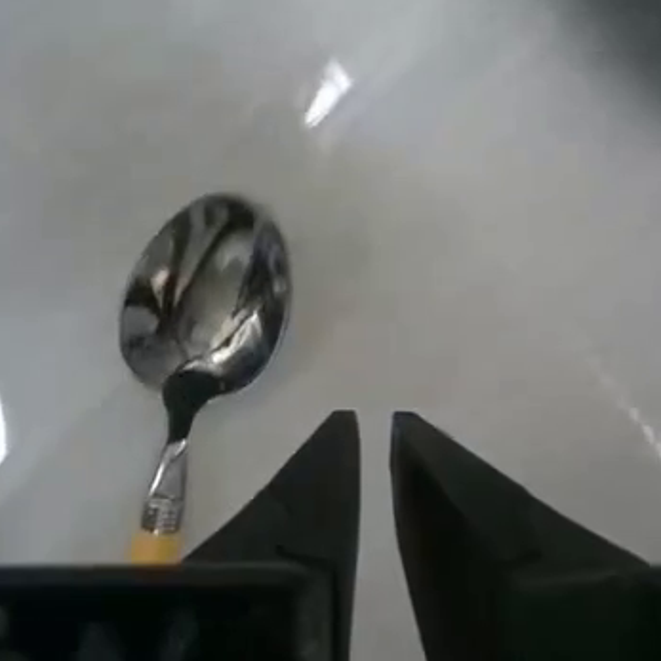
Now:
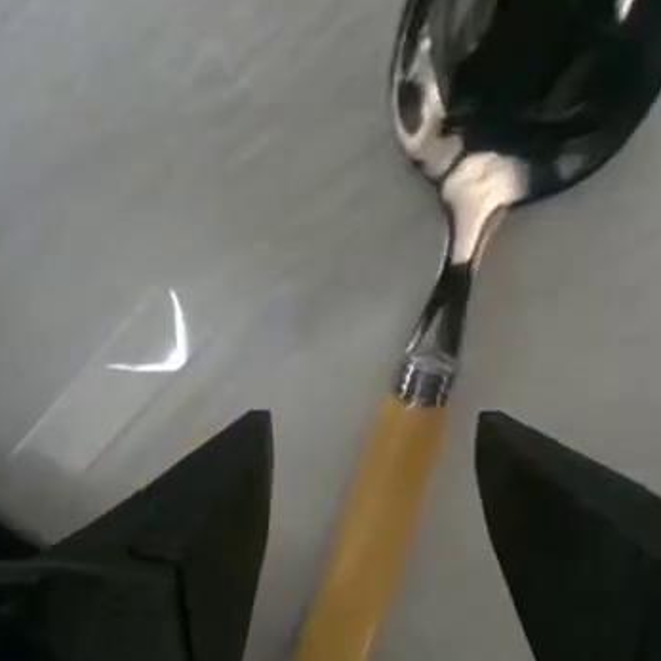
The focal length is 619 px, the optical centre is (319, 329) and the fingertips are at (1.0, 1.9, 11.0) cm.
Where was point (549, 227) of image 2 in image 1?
[235, 413]
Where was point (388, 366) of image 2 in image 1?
[140, 506]
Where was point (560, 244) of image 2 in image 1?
[245, 423]
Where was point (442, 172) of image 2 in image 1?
[156, 383]
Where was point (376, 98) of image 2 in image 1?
[109, 338]
